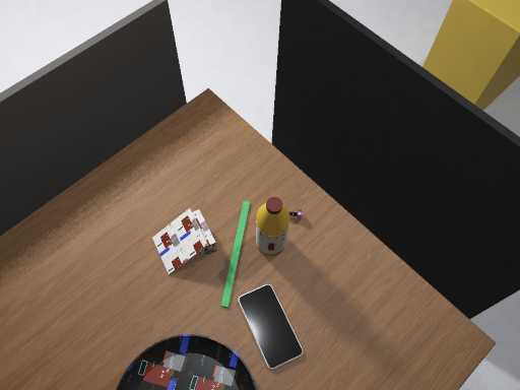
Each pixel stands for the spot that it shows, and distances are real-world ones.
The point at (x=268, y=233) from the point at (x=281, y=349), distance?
0.230 m

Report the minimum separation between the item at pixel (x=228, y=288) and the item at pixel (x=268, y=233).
0.029 m

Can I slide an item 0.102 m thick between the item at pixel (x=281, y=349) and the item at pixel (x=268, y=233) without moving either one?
nope

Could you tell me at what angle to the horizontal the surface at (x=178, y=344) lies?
32°

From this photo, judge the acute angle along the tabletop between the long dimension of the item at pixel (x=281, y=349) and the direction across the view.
65°

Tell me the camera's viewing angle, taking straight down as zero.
27°

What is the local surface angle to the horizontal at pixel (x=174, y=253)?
32°

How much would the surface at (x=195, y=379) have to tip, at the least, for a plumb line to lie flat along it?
90°

